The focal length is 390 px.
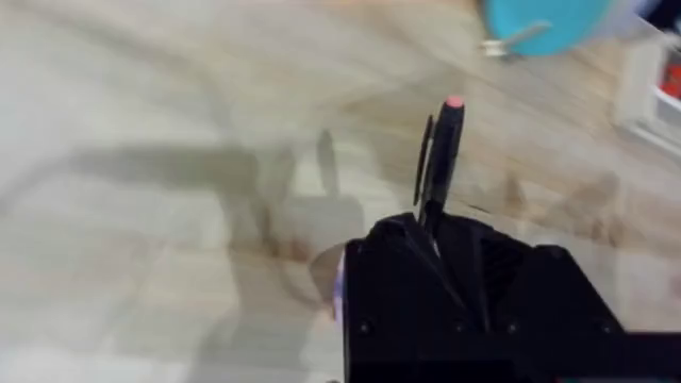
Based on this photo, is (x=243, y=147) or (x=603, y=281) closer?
(x=243, y=147)

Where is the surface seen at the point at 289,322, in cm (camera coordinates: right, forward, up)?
(-4.1, 33.6, -11.0)

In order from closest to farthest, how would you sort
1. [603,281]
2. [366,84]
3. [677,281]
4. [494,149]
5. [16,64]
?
[16,64], [366,84], [494,149], [603,281], [677,281]

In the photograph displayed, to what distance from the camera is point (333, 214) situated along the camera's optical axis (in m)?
0.351

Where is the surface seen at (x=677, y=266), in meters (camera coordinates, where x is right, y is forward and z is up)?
(0.477, 0.543, -0.100)

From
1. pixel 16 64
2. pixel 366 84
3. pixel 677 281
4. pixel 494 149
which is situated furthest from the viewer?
pixel 677 281

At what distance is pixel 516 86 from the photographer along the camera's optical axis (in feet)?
1.424

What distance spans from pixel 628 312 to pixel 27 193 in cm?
65.5

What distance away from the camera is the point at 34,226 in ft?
0.880

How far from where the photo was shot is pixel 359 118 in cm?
36.1

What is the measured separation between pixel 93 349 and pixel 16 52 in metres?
0.214

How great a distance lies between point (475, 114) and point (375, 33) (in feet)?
0.451

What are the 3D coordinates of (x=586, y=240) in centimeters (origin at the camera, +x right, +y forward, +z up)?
(30.6, 47.5, -5.6)

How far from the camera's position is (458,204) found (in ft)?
1.324

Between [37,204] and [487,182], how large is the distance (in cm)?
40.0

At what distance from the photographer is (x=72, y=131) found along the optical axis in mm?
276

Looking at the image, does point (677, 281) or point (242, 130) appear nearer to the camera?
point (242, 130)

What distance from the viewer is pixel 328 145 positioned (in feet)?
1.146

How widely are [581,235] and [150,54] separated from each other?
499mm

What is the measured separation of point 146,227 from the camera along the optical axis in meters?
0.295

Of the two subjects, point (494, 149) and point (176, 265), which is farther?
point (494, 149)

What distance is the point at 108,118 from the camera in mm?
284

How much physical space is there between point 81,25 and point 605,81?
56.6cm
